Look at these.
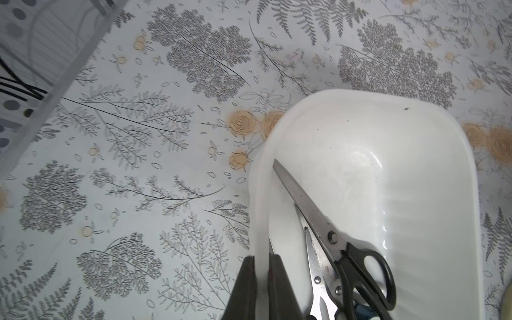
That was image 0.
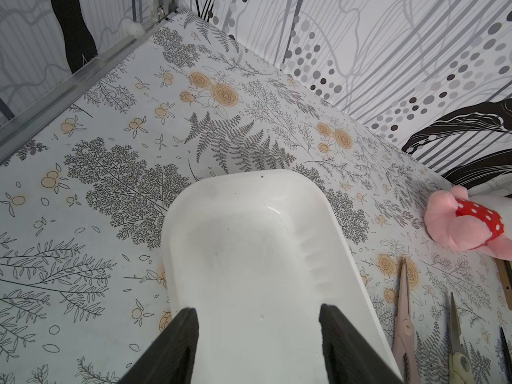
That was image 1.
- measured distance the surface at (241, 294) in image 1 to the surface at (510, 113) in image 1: 20.1 inches
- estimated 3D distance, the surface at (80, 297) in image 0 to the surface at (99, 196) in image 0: 3.3 inches
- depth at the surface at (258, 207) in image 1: 10.2 inches
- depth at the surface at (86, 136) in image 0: 7.1 inches
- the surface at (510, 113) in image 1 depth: 14.2 inches
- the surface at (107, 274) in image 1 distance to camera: 7.4 inches
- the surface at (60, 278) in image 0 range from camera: 6.4 inches
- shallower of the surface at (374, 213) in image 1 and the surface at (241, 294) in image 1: the surface at (241, 294) in image 1
